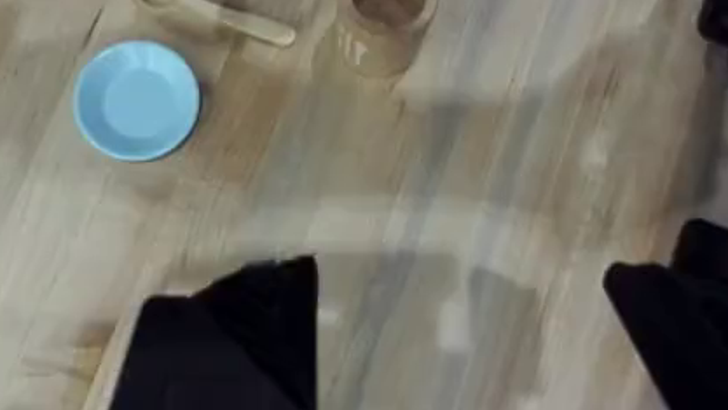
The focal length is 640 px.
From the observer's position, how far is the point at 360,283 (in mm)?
401

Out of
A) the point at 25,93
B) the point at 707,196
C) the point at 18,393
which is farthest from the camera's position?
the point at 707,196

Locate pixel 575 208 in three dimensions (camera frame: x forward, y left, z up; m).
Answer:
(0.424, -0.137, -0.003)

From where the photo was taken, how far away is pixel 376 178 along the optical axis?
41.4 centimetres

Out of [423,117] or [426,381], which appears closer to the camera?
[426,381]

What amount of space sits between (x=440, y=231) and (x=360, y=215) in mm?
53

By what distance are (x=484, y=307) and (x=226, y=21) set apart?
25.0 cm

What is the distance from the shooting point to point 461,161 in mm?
422

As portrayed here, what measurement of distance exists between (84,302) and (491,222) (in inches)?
10.32

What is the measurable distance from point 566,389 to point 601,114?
7.15 inches

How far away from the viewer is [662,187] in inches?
17.02

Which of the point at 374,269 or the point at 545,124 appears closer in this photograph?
the point at 374,269

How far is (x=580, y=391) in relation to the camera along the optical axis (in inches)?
15.88

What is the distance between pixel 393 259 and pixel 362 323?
0.05 m

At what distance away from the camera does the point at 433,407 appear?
1.288 feet

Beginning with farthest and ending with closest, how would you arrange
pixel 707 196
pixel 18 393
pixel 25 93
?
pixel 707 196 → pixel 25 93 → pixel 18 393

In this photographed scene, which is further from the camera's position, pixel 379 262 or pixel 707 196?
pixel 707 196

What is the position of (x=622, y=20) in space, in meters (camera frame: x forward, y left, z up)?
(0.451, -0.175, 0.125)

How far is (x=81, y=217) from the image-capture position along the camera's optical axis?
391 millimetres

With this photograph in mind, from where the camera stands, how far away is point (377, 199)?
1.352 feet

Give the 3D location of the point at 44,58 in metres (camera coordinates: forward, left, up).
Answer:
(0.406, 0.209, 0.096)

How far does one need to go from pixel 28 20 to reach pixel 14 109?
6.1 cm

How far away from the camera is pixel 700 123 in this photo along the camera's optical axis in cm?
44.3
